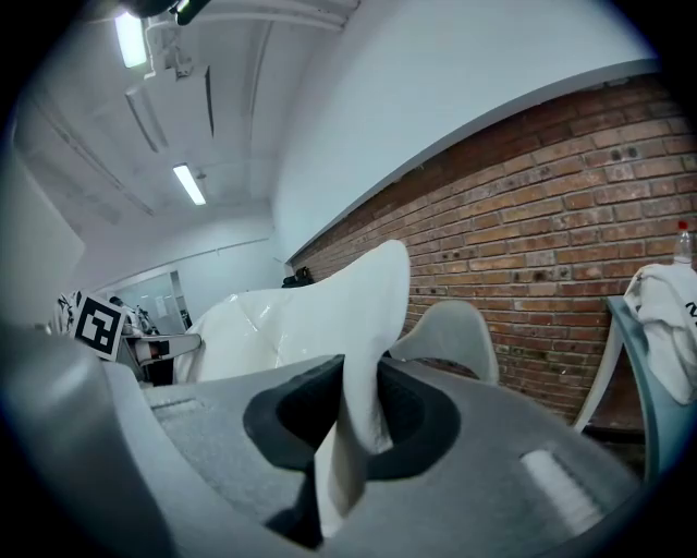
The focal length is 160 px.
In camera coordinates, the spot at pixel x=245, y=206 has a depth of 3.47 m.
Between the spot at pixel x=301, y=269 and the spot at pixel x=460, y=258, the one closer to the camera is the spot at pixel x=460, y=258.
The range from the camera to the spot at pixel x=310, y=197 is 1.60 m.
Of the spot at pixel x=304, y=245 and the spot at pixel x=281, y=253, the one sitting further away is the spot at pixel x=281, y=253.
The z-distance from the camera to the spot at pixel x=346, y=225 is 1.41 m.
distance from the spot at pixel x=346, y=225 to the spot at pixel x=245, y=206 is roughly 3.48 m
